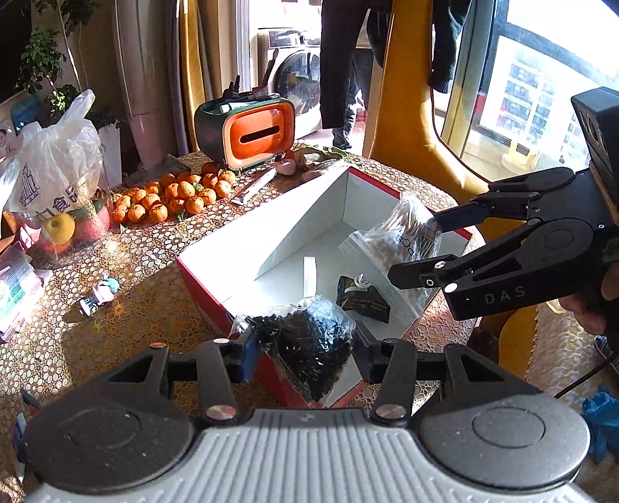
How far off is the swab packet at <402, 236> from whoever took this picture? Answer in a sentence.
It's roughly 199 millimetres from the lens.
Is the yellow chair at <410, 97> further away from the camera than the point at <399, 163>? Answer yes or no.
no
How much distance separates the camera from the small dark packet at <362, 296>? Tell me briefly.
Approximately 346 millimetres.
